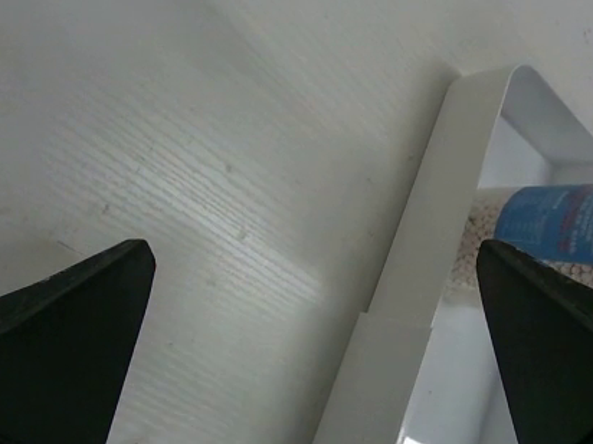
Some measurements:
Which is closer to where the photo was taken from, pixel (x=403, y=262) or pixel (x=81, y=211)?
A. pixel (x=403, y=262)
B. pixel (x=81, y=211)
B
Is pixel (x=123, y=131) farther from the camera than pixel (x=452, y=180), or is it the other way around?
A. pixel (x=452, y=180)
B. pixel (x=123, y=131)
A
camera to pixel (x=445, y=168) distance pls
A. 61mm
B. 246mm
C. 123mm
B
